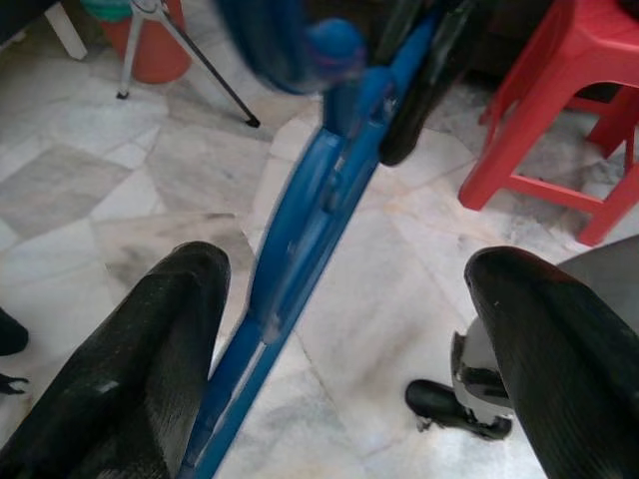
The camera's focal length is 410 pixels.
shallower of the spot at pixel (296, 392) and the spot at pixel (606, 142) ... The spot at pixel (296, 392).
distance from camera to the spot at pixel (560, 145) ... 1.066m.
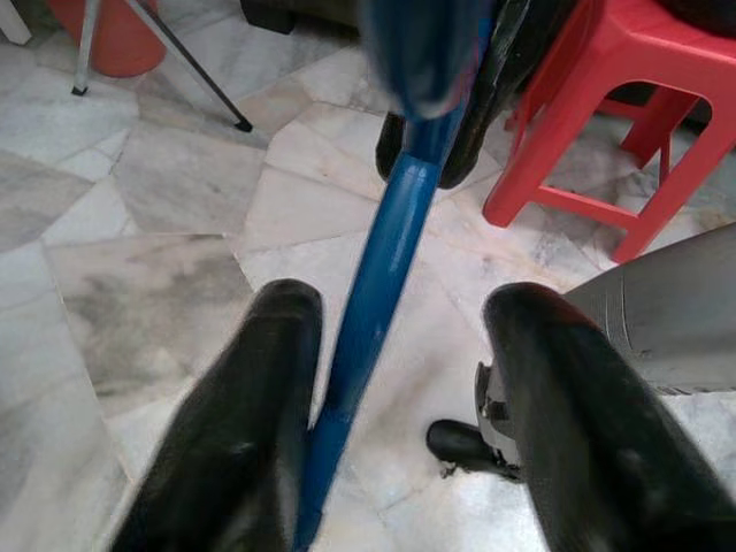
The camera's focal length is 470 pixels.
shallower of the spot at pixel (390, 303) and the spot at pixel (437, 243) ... The spot at pixel (390, 303).
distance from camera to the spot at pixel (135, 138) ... 0.997m.
